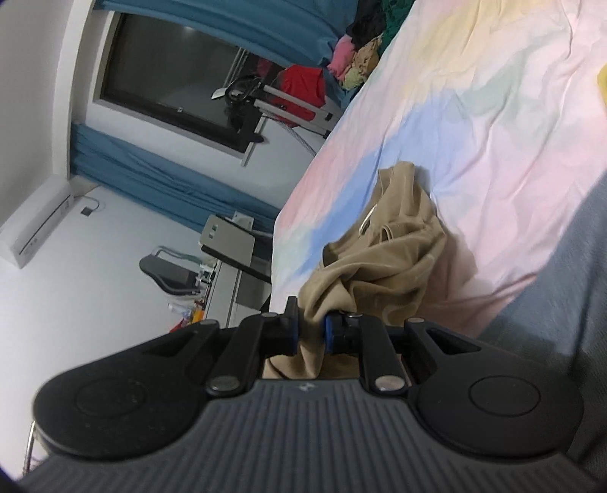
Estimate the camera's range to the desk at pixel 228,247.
1.68 m
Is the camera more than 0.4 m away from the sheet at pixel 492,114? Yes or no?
no
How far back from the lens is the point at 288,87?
1.36 m
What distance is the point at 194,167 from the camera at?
2.08 m
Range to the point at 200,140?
1.96 m
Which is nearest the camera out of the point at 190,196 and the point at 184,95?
the point at 184,95
